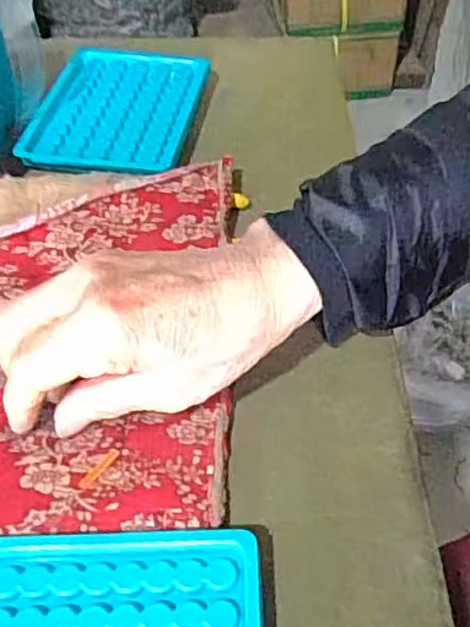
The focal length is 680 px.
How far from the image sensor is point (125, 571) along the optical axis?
0.251 metres

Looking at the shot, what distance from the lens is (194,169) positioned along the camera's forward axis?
16.04 inches

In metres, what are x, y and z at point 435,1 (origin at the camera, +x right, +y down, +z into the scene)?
(0.541, -0.833, 1.908)

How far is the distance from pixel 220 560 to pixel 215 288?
105 mm

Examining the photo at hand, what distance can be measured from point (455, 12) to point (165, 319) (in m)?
1.496

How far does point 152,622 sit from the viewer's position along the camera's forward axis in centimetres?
23.8

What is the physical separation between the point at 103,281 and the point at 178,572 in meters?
0.113

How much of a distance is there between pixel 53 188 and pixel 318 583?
26.4cm

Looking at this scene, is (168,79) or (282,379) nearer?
(282,379)

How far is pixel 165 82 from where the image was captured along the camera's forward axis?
0.484 m

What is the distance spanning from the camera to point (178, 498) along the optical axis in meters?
0.277

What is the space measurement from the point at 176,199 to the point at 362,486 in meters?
0.193

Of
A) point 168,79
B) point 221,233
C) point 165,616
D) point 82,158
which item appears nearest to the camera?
point 165,616

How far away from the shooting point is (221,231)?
38.0 centimetres

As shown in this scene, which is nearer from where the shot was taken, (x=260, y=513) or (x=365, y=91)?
(x=260, y=513)

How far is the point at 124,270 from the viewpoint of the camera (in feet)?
0.888

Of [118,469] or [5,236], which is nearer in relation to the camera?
[118,469]

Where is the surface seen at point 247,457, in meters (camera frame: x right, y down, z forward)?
(0.006, 0.065, 0.301)

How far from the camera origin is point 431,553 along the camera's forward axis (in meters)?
0.268

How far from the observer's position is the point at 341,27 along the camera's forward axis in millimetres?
1771

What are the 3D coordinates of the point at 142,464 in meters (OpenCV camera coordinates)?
(-0.039, 0.065, 0.288)

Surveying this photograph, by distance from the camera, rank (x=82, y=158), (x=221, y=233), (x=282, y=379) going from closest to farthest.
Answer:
(x=282, y=379), (x=221, y=233), (x=82, y=158)

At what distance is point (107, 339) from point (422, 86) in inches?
71.53
